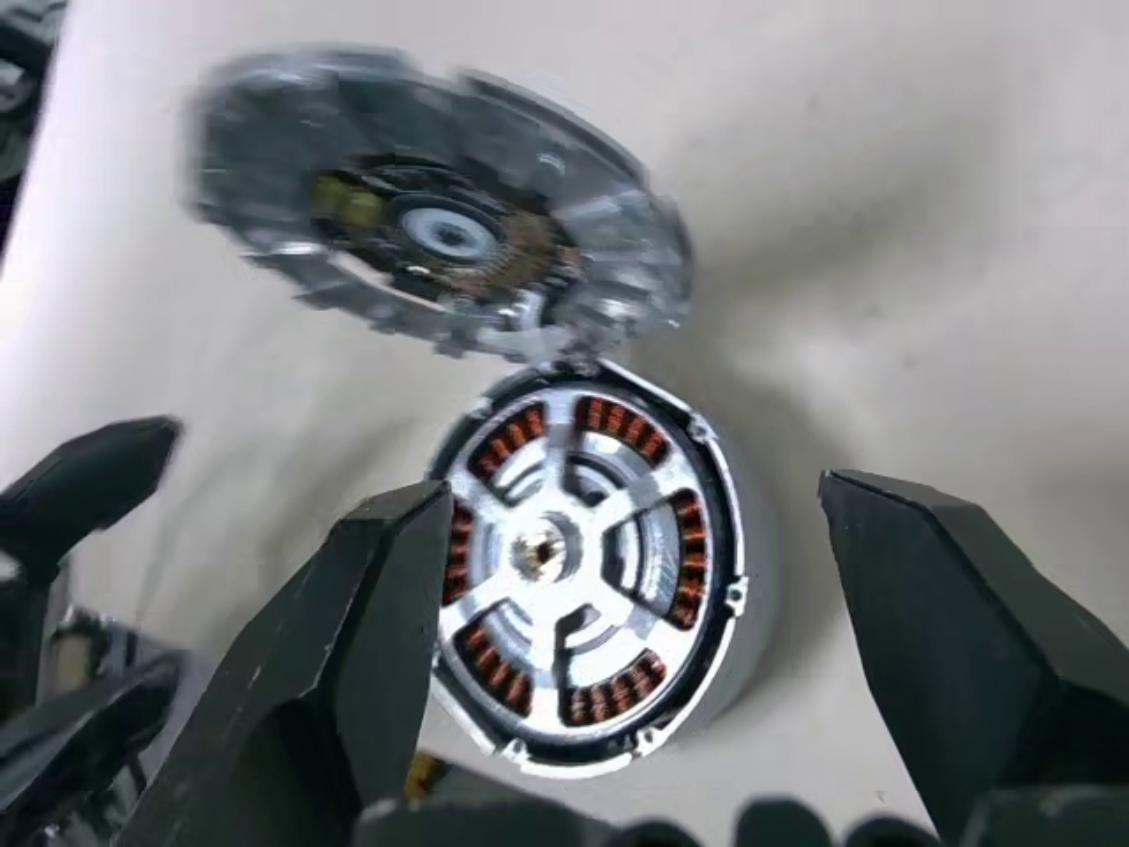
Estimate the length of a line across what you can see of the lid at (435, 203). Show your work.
Physical size: about 8.7 cm
Edges: (199, 123), (688, 290)
Size in the image = sqrt((688 - 199)^2 + (290 - 123)^2) = 517 px
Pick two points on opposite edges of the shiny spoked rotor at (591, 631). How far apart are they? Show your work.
Physical size: about 8.8 cm
Edges: (587, 376), (594, 772)
Size in the image = sqrt((594 - 587)^2 + (772 - 376)^2) = 396 px
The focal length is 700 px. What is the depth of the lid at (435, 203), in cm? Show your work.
Distance = focal length * physical size / size in the image = 700 * 8.7 / 517 = 11.8 cm
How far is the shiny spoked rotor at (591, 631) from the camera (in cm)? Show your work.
Distance = focal length * physical size / size in the image = 700 * 8.8 / 396 = 15.6 cm
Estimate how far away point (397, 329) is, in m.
0.168
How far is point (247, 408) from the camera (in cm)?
29.1
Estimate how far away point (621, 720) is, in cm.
14.8
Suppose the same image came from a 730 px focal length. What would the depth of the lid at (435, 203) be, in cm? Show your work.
Distance = focal length * physical size / size in the image = 730 * 8.7 / 517 = 12.3 cm
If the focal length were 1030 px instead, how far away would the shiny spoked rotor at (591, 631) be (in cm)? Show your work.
Distance = focal length * physical size / size in the image = 1030 * 8.8 / 396 = 22.9 cm
